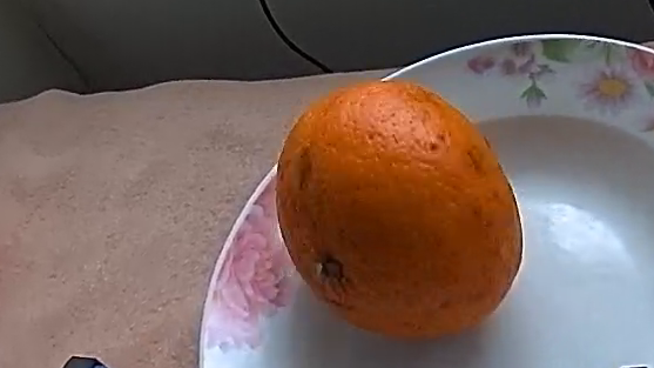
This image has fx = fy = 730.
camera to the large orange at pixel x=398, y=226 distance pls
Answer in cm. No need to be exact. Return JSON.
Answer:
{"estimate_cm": 17}
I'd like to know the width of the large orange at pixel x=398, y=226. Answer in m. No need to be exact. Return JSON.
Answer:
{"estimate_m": 0.06}
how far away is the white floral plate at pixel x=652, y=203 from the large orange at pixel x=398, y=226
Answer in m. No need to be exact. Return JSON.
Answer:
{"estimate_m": 0.08}
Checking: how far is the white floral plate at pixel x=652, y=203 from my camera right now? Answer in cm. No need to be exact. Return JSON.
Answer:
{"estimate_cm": 20}
